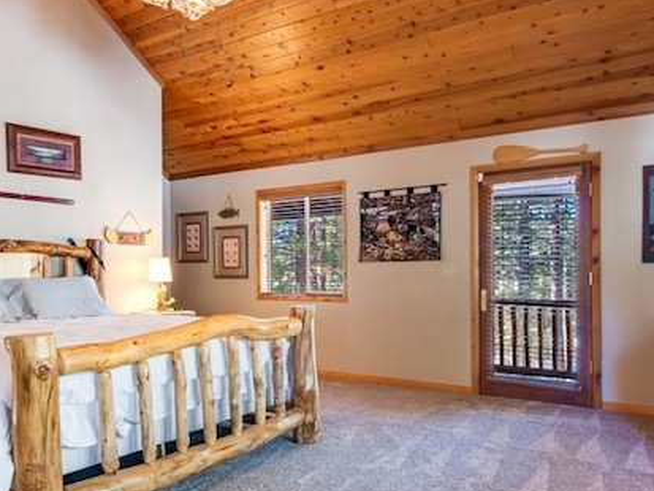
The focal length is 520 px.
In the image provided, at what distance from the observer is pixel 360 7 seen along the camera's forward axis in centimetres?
389

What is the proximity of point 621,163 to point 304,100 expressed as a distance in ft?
8.80

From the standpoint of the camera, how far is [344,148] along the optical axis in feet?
17.8

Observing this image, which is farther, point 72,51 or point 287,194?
point 287,194

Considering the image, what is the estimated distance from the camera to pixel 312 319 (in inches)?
134

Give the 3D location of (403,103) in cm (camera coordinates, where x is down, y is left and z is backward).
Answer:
(-122, -65, -467)

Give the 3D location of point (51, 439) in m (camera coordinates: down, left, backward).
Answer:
(0.71, 1.01, -1.83)

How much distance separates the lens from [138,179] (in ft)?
16.6

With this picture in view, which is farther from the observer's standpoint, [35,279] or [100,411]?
[35,279]

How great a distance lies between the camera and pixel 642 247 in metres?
4.14

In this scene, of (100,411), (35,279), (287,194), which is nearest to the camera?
(100,411)

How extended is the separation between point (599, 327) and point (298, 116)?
322 cm

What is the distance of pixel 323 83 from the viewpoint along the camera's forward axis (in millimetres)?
4660

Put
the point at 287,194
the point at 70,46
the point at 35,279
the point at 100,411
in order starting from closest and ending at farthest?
the point at 100,411
the point at 35,279
the point at 70,46
the point at 287,194

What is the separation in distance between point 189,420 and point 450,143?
3503mm

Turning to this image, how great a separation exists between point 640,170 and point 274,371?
10.5 feet

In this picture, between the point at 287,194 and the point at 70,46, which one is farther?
the point at 287,194

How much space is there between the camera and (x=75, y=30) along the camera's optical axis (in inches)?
181

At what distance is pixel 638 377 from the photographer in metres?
4.13

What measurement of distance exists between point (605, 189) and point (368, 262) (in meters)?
2.16

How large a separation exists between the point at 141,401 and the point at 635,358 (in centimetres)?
376

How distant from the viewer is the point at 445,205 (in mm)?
4955

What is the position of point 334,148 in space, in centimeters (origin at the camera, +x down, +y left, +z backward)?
(-99, -7, -546)
